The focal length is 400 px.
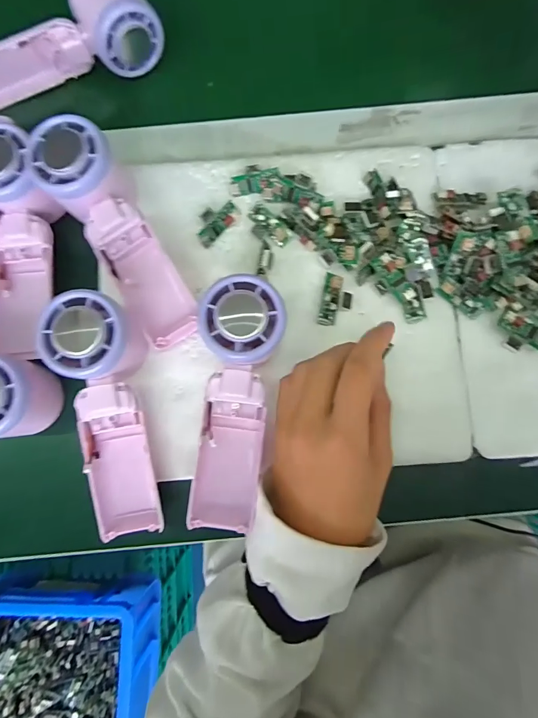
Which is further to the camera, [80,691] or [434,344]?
[80,691]

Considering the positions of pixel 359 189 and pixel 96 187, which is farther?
pixel 359 189

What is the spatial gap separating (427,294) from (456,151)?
0.434 ft

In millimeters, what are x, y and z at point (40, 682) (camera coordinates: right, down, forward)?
(-279, 394, 479)

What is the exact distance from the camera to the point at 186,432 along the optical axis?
300mm

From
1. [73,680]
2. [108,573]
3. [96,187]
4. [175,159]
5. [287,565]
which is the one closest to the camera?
[287,565]

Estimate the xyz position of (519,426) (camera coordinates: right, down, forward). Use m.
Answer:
(0.184, 0.050, 0.292)

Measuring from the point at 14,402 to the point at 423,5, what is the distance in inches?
34.80

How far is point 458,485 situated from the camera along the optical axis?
44.9cm

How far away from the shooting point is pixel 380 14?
28.10 inches

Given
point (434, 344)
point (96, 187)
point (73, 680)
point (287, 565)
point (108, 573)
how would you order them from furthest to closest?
point (108, 573) > point (73, 680) > point (434, 344) > point (96, 187) > point (287, 565)

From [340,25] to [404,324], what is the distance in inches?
28.06

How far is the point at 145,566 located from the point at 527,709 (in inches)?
25.03

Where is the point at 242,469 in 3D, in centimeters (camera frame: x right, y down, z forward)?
(-1.8, 7.4, 26.6)

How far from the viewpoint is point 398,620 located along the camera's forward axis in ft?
1.04

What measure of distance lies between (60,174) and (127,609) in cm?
48.3

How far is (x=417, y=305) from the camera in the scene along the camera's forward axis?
0.968ft

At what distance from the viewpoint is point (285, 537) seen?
0.25 meters

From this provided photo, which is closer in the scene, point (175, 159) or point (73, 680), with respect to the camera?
point (175, 159)

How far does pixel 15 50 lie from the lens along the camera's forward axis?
313 mm

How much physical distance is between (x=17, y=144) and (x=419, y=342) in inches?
12.64

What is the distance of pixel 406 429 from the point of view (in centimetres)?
29.3

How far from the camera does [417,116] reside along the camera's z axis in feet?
1.11
